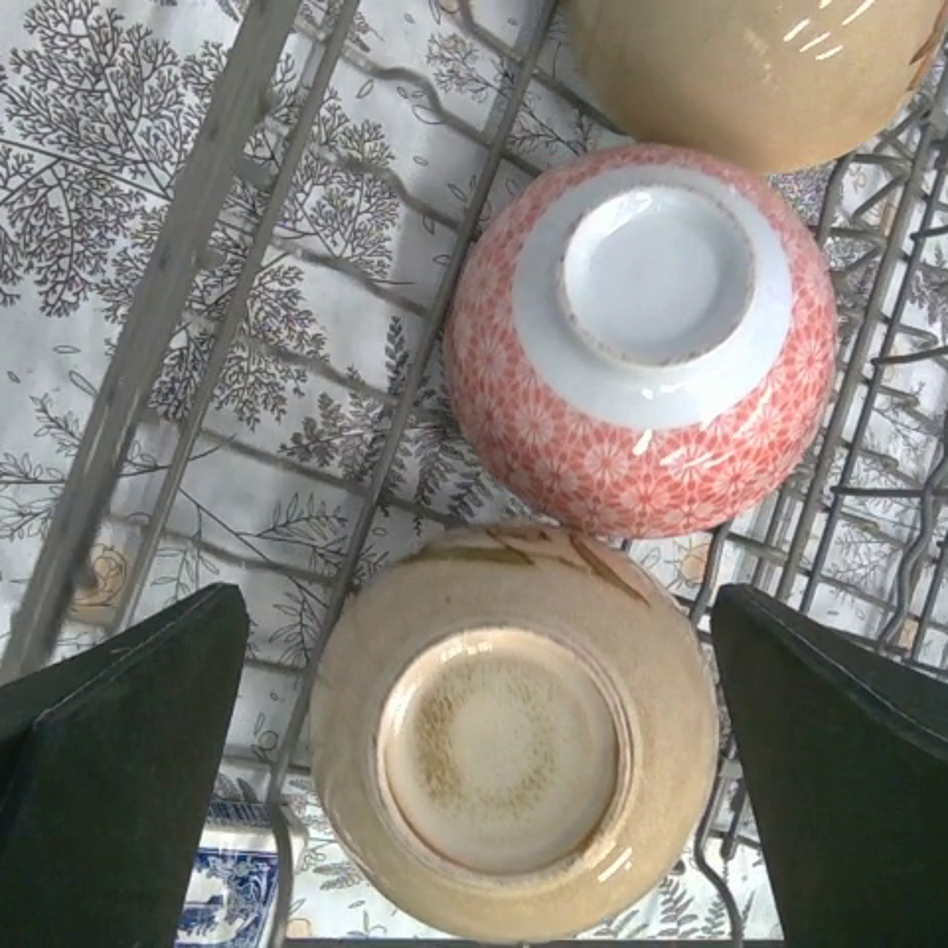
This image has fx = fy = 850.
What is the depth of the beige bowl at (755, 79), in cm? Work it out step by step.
Actual span ≈ 9.1 cm
Edge pixels: (593, 86), (915, 86)
Apparent span = 915 - 593 = 322 px
Distance from the camera = focal length · actual span / apparent span = 850 · 9.1 / 322 = 24.0 cm
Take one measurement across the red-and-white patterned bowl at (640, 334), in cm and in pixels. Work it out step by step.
Actual span ≈ 10.4 cm
Edge pixels: (460, 280), (824, 401)
Apparent span = √((824 - 460)² + (401 - 280)²) = 384 px
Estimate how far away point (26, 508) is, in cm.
21.9
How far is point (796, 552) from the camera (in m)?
0.343
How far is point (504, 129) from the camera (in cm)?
26.9
